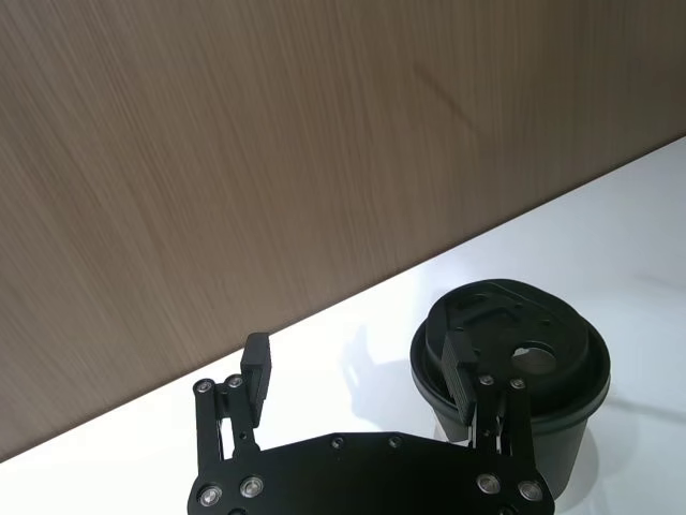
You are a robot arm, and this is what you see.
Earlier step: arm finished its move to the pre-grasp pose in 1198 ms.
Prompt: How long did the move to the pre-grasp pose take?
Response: The move to the pre-grasp pose took 1198 ms.

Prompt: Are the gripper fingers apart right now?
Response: Yes, they're open.

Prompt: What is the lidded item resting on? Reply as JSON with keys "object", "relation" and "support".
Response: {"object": "cup", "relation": "on", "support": "white surface"}

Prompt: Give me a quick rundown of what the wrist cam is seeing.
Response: A dark cup with a black lid stands on a white surface, partly behind the right finger of a black two-finger gripper. The gripper is open with nothing held between its fingers. A wood-grain panel fills the background.

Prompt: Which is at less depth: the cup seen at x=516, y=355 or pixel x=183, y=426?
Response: The cup seen at x=516, y=355

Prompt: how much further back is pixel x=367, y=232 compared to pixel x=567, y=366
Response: 257 millimeters

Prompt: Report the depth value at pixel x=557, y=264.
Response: 408 millimeters

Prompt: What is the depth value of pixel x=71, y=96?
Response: 283 millimeters

